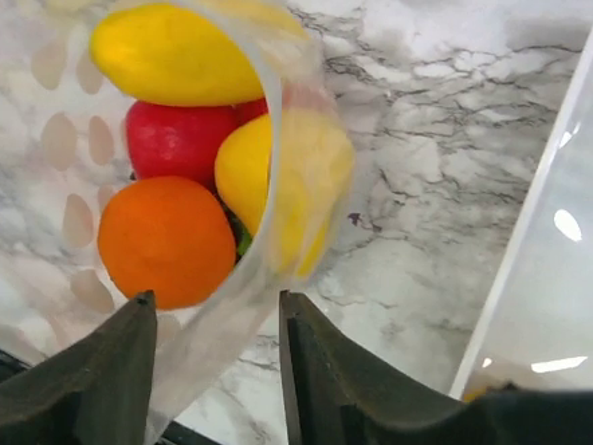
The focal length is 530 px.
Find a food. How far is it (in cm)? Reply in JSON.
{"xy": [165, 240], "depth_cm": 26.6}
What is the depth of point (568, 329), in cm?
32.4
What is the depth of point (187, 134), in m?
0.30
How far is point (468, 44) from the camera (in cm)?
33.3
